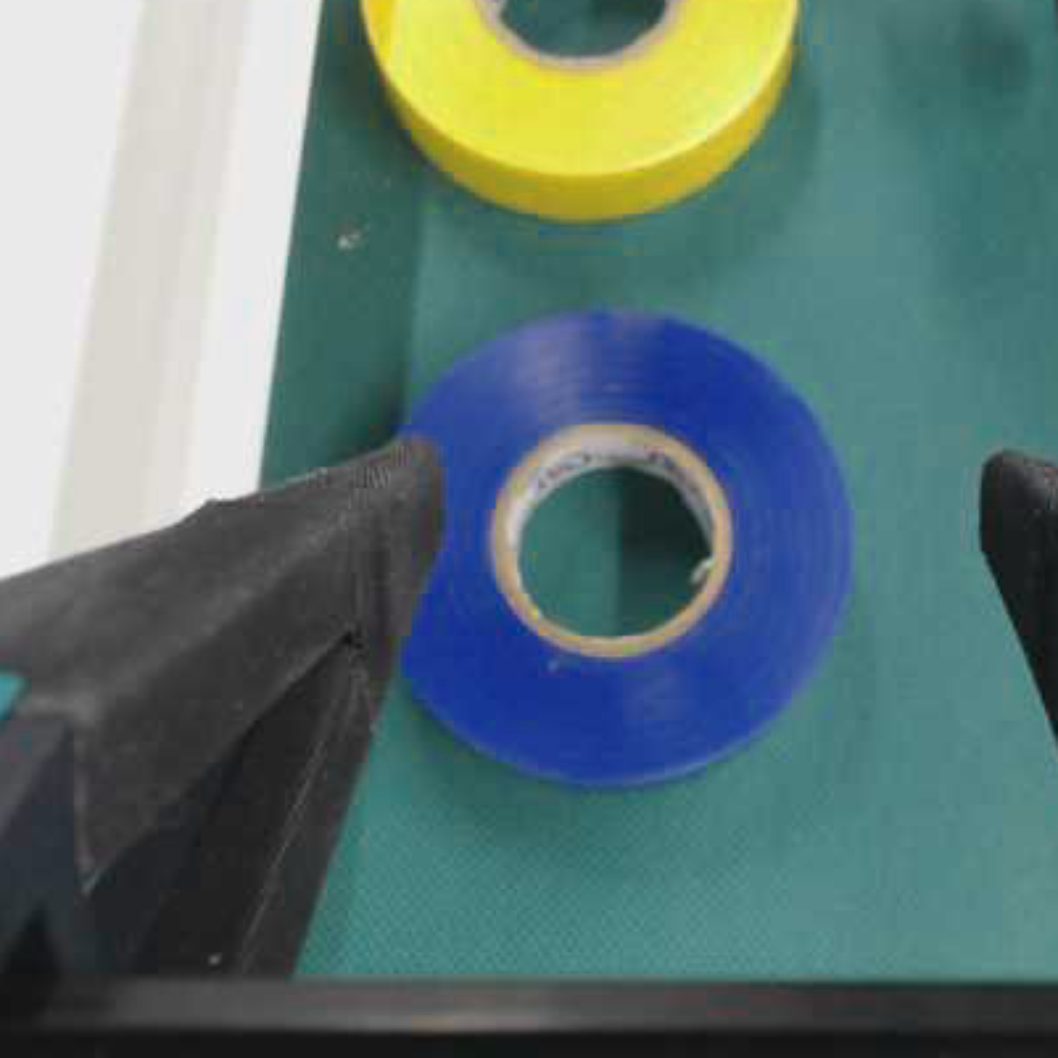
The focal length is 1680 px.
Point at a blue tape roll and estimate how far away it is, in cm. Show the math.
Pixel: (576, 397)
Opposite edges: (627, 315), (627, 782)
Size in the image = 782 - 315 = 467 px
Physical size ≈ 7.3 cm
Distance = focal length · physical size / size in the image = 1680 · 7.3 / 467 = 26.3 cm
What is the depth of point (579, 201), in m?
0.283
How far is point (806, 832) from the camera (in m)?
0.262
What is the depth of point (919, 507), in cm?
27.8
